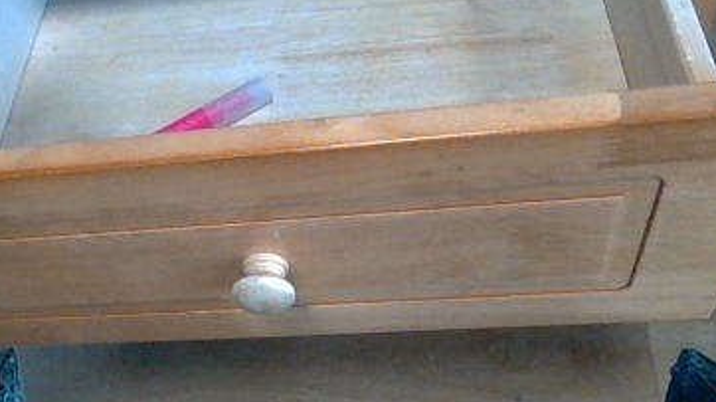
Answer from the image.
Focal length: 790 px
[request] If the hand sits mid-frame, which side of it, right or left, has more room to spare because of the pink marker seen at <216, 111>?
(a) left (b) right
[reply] (b)
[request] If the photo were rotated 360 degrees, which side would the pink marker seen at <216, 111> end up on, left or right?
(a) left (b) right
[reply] (a)
